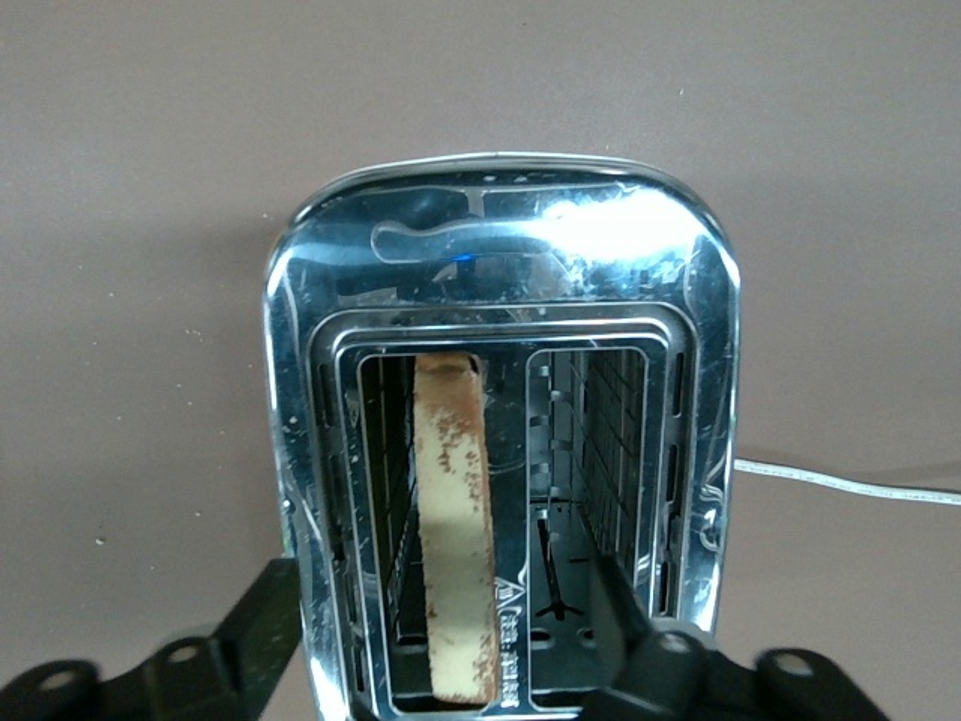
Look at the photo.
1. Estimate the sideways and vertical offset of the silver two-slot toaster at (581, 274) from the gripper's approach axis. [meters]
Go 0.039 m to the right and 0.084 m up.
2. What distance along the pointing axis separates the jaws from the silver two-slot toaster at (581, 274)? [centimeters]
About 1.3 cm along the axis.
